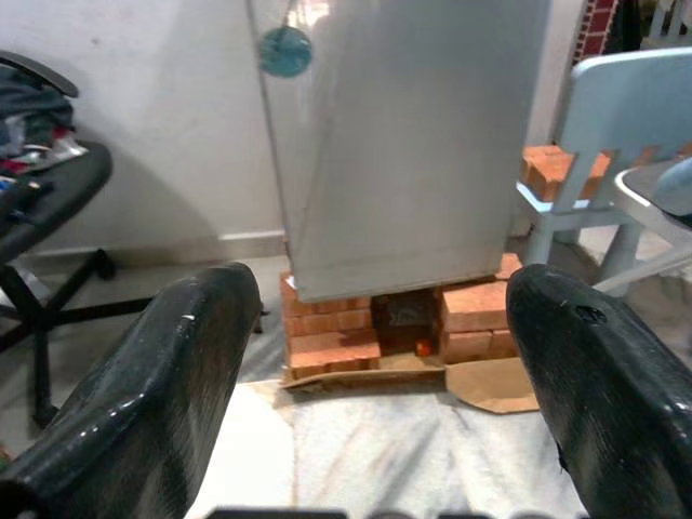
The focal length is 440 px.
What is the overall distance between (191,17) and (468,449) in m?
1.097

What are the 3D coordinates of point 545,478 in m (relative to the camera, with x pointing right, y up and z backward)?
(0.365, -0.405, -0.811)

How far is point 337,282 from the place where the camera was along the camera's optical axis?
0.887 meters

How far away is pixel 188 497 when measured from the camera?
0.071m

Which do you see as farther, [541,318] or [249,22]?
[249,22]

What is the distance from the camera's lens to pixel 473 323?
0.912 metres

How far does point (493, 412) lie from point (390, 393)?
0.714 ft

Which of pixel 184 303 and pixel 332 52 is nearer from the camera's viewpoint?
pixel 184 303

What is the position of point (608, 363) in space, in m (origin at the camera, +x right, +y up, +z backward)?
(0.039, -0.015, -0.065)

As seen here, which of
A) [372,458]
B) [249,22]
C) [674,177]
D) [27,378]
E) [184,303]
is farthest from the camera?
[27,378]

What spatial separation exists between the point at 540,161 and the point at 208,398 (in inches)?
44.39

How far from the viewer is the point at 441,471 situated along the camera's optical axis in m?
0.831

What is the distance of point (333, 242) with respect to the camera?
2.738 feet

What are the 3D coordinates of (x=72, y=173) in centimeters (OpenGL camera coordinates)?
(-56.4, 17.8, -89.5)

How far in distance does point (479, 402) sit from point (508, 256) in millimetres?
333

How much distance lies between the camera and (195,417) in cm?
6.8

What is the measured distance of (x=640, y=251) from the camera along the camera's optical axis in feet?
4.037

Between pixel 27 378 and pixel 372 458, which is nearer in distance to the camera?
pixel 372 458

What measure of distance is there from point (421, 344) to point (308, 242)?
0.403 meters

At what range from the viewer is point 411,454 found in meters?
0.859

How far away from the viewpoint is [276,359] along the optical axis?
1059 mm

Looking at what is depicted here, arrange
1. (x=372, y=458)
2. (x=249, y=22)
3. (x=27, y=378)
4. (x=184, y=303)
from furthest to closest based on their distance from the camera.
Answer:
(x=27, y=378), (x=372, y=458), (x=249, y=22), (x=184, y=303)

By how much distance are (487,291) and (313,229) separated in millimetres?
400
